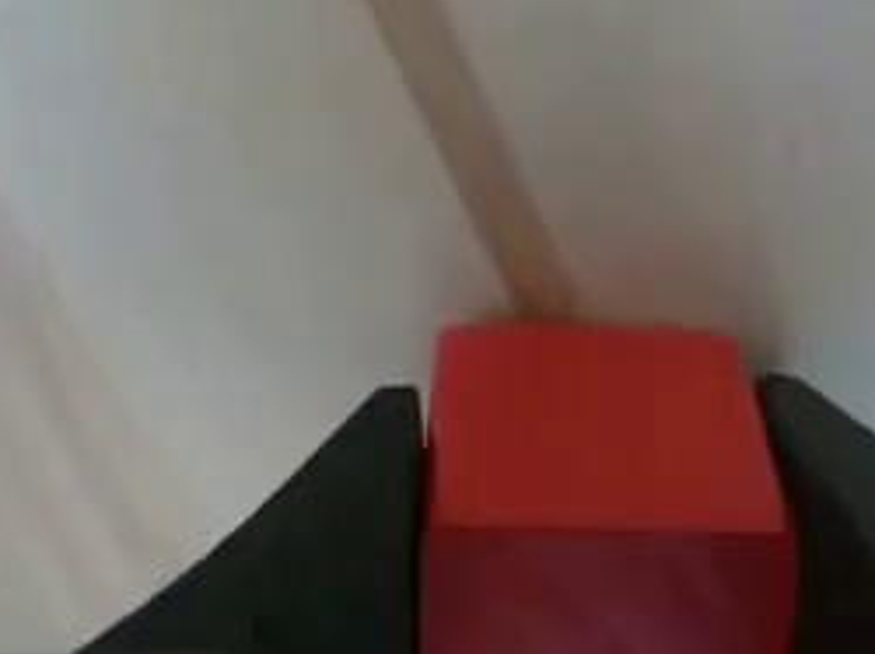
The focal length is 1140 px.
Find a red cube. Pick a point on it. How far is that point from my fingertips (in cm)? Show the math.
Where the fingertips would meet: at (553, 438), depth ≈ 10.9 cm
Red cube: at (593, 547), depth ≈ 8.2 cm
Forward = object depth - fingertip depth = 8.2 - 10.9 = -2.7 cm
Right of the fingertips ≈ 0.0 cm
Down from the fingertips ≈ 0.3 cm
Straight-line distance = sqrt(forward^2 + right^2 + down^2) = sqrt((-2.7)^2 + 0.0^2 + 0.3^2) = 2.7 cm
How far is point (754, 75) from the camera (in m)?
0.10
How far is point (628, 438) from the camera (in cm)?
9.1
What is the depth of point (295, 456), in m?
0.12
